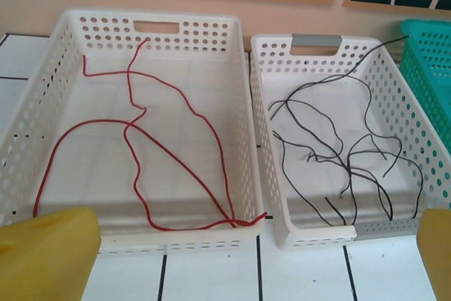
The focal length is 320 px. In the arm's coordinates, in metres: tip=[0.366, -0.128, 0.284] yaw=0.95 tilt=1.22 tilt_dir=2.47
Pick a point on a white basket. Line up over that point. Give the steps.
White basket: pixel (280, 71)
Where the gripper would land: below the image
Gap right in the image ≈ 0.075 m
Gap up in the image ≈ 0.360 m
Image right, in the arm's axes = (cos(yaw), sin(yaw)) = (cos(0.95), sin(0.95)) = (0.582, 0.813)
Image up, in the arm's axes = (-sin(yaw), cos(yaw)) = (-0.813, 0.582)
Move = gap right × image right + gap up × image up = 0.075 × (0.582, 0.813) + 0.360 × (-0.813, 0.582) = (-0.249, 0.270) m
New position = tip + move = (0.366, -0.128) + (-0.249, 0.270) = (0.117, 0.142) m
Distance to move = √((-0.249)² + 0.270²) = 0.367 m
Lined up before moving (within 0.02 m)? 0.367 ≥ 0.02, so no
